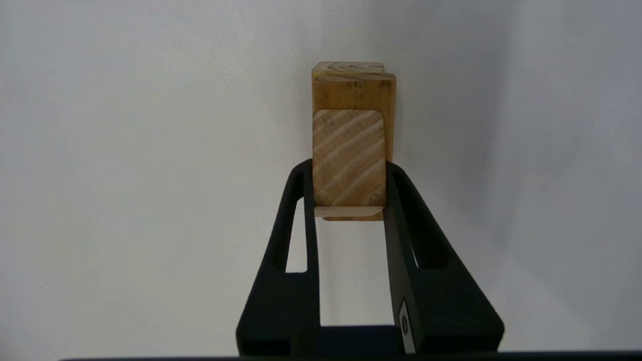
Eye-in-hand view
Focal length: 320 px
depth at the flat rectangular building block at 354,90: 9.9 cm.
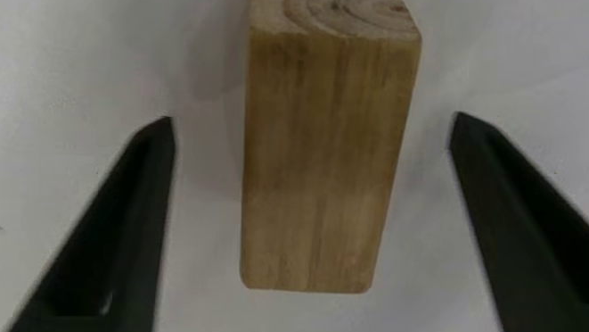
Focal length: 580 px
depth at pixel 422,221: 15.6 cm.
